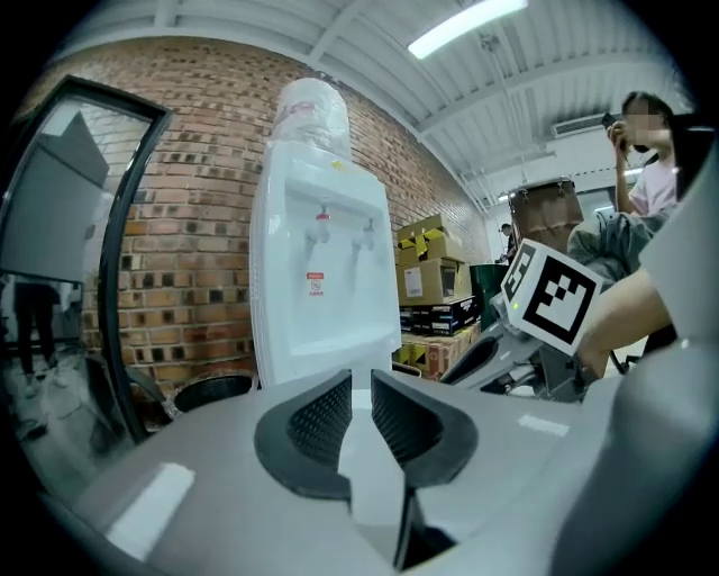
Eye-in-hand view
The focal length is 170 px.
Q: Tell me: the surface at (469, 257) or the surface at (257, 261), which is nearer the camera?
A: surface at (257, 261)
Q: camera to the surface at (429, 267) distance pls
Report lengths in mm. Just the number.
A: 810
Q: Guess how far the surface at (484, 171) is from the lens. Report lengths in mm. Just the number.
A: 2741
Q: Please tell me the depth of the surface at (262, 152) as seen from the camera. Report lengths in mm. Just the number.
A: 576
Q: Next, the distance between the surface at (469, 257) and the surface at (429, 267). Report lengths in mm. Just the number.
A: 2038
